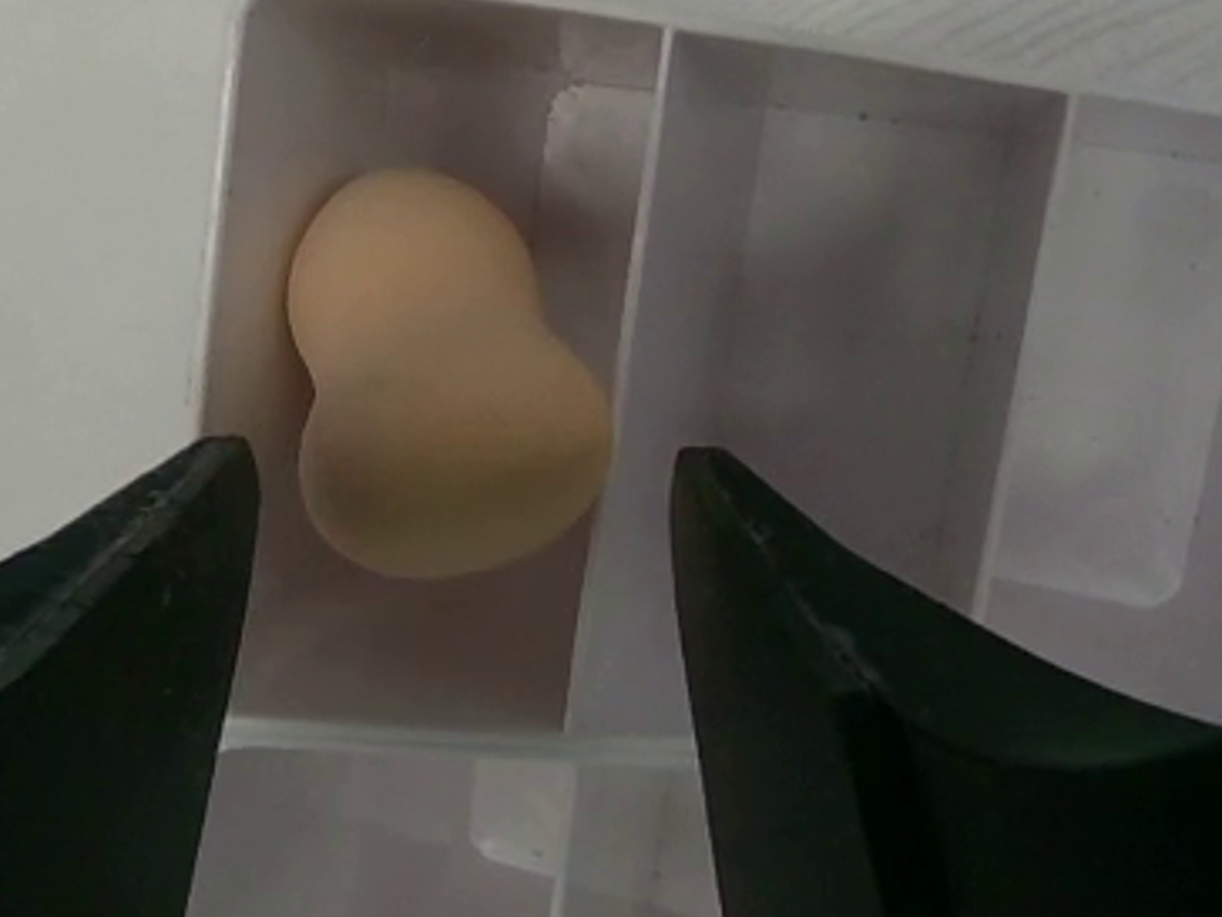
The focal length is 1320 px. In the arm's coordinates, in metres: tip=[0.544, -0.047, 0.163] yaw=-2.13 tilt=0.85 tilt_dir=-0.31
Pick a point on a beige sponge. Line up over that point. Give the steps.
Beige sponge: pixel (434, 387)
Where the gripper would land: (492, 455)
Error right in the image ≈ -0.008 m
Error up in the image ≈ 0.008 m
Image right, in the arm's axes = (cos(yaw), sin(yaw)) = (cos(-2.13), sin(-2.13)) = (-0.531, -0.848)
Image up, in the arm's axes = (-sin(yaw), cos(yaw)) = (0.848, -0.531)
Move = error right × image right + error up × image up = -0.008 × (-0.531, -0.848) + 0.008 × (0.848, -0.531) = (0.011, 0.003) m
Target = tip + move = (0.544, -0.047) + (0.011, 0.003) = (0.555, -0.044) m
Length of the move = √(0.011² + 0.003²) = 0.011 m
Lined up before the move (within 0.02 m)? 0.011 < 0.02, so yes
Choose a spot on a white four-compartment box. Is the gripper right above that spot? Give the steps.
White four-compartment box: pixel (1196, 169)
Where the gripper would land: (492, 455)
Error right in the image ≈ 0.103 m
Error up in the image ≈ 0.041 m
Image right, in the arm's axes = (cos(yaw), sin(yaw)) = (cos(-2.13), sin(-2.13)) = (-0.531, -0.848)
Image up, in the arm's axes = (-sin(yaw), cos(yaw)) = (0.848, -0.531)
Move = error right × image right + error up × image up = 0.103 × (-0.531, -0.848) + 0.041 × (0.848, -0.531) = (-0.020, -0.109) m
Target = tip + move = (0.544, -0.047) + (-0.020, -0.109) = (0.524, -0.156) m
Length of the move = √((-0.020)² + (-0.109)²) = 0.111 m
Lined up (within 0.02 m)? 0.111 ≥ 0.02, so no
